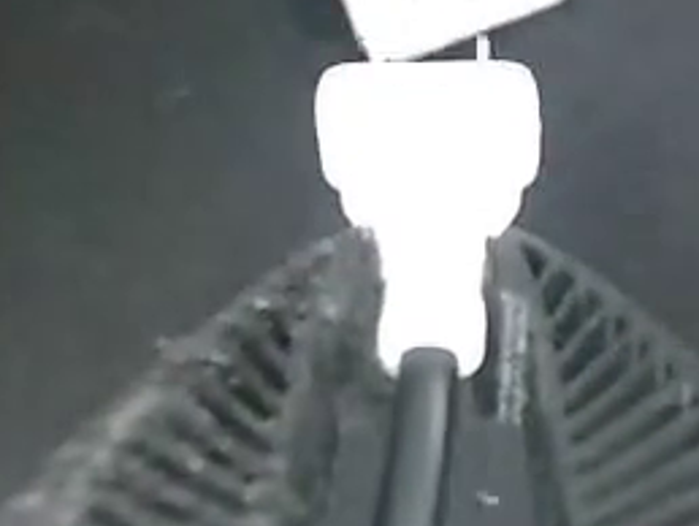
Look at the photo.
farther from lens, the spot at pixel 340,223 or the spot at pixel 627,307: The spot at pixel 340,223.
depth reading for the spot at pixel 358,361: 12 centimetres.
farther from lens, the spot at pixel 63,242 or the spot at pixel 489,180: The spot at pixel 63,242.
lens-to-spot at pixel 578,145 distance: 19 centimetres.
measured depth of the spot at pixel 1,239: 19 centimetres.
distance the spot at pixel 489,180 to the spot at pixel 63,242: 8 centimetres.
